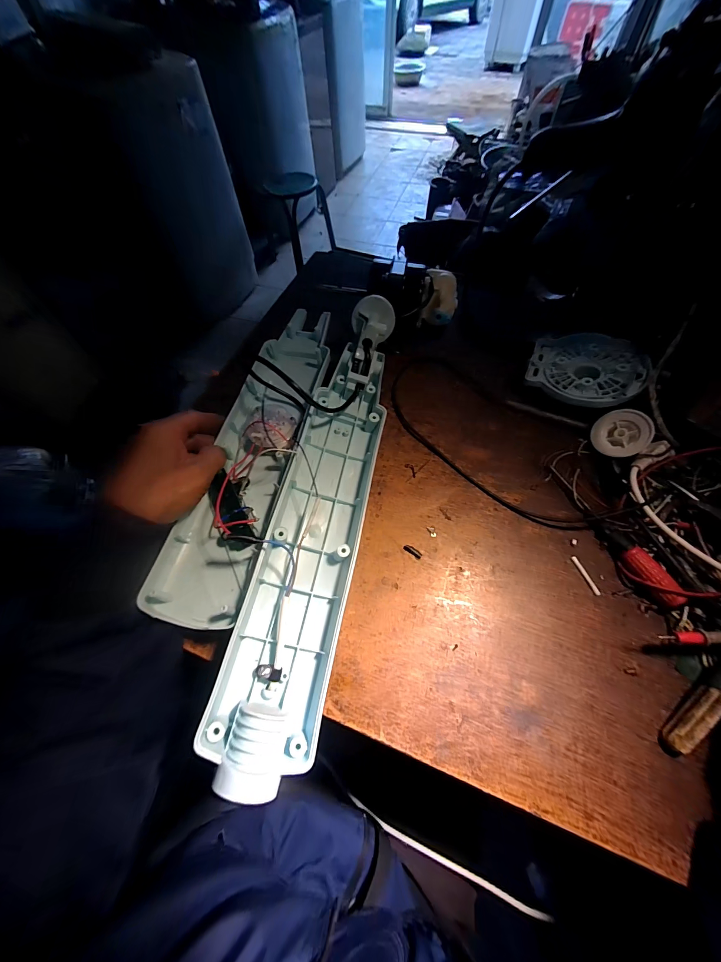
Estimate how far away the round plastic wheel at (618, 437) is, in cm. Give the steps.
Opposite edges: (589, 433), (655, 433)
Real size: about 7.1 cm
Size in pixels = 655 - 589 = 66 px
Focal length: about 330 px
Distance = focal length * real size / size in pixels = 330 * 7.1 / 66 = 35.5 cm
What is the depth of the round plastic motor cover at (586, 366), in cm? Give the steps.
Opposite edges: (531, 355), (646, 384)
Real size: about 14.2 cm
Size in pixels = sqrt((646 - 531)^2 + (384 - 355)^2) = 119 px
Distance = focal length * real size / size in pixels = 330 * 14.2 / 119 = 39.4 cm
